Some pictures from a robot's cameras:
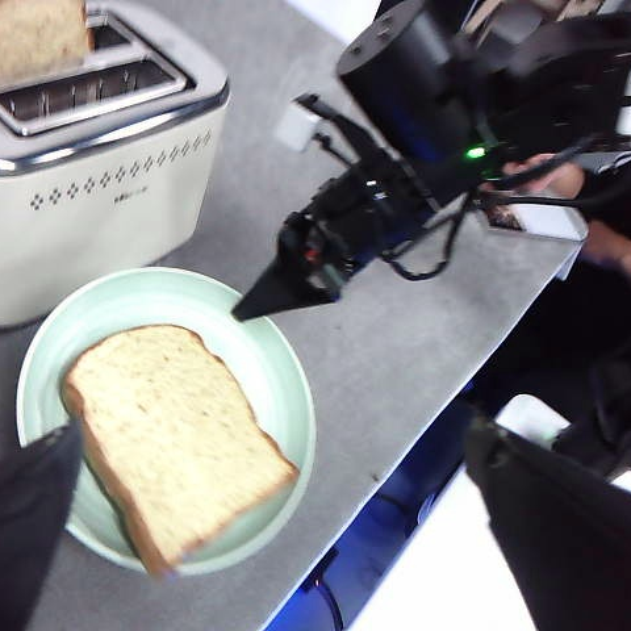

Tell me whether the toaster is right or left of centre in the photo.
left
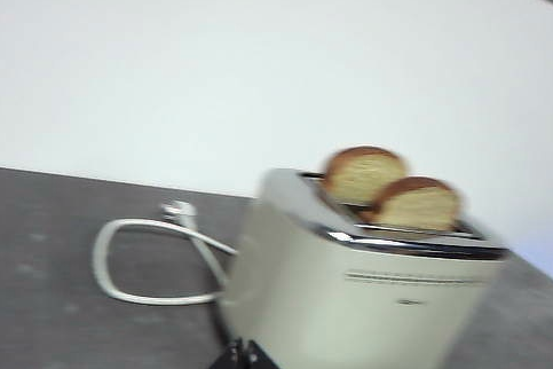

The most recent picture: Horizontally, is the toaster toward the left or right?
right
